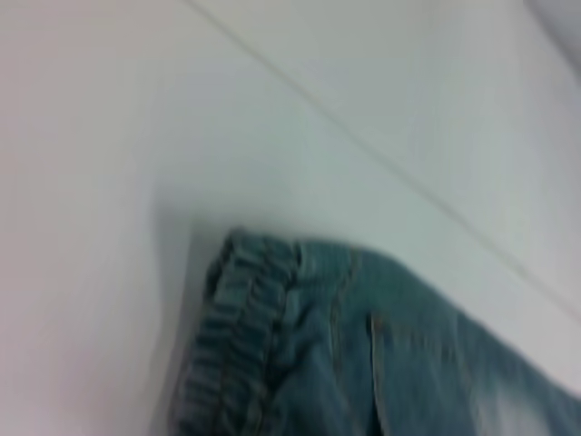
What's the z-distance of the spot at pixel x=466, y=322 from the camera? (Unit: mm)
approx. 432 mm
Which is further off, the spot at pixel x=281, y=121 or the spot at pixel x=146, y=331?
the spot at pixel x=281, y=121
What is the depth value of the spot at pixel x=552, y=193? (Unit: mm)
approx. 726 mm
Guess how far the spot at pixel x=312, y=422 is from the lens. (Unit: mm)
approx. 254 mm
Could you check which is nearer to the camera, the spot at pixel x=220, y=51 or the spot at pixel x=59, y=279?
the spot at pixel x=59, y=279
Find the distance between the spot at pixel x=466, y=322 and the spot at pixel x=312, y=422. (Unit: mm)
approx. 219 mm
